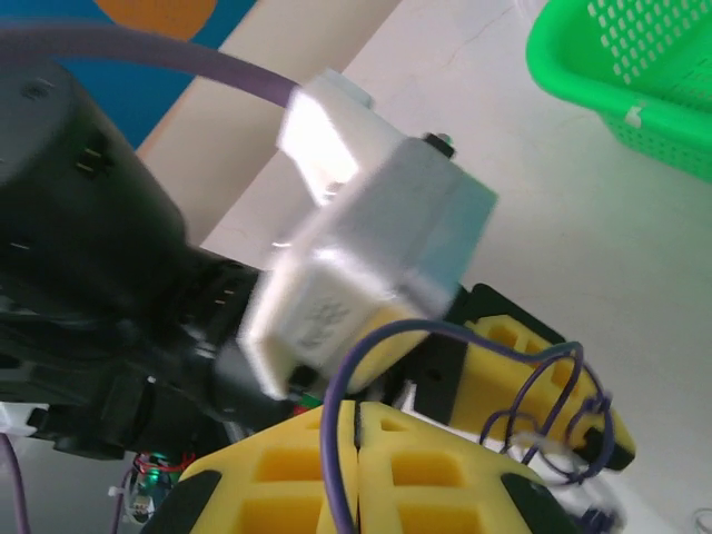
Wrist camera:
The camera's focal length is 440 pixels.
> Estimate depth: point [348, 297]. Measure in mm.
90 millimetres.
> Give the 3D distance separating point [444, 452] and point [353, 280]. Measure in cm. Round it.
Estimated: 3 centimetres.
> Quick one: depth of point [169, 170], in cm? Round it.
61 centimetres, roughly.
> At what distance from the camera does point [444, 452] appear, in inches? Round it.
That's 3 inches.
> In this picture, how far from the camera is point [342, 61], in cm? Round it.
Point [342, 61] sits about 65 centimetres away.
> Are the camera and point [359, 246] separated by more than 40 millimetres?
Yes.
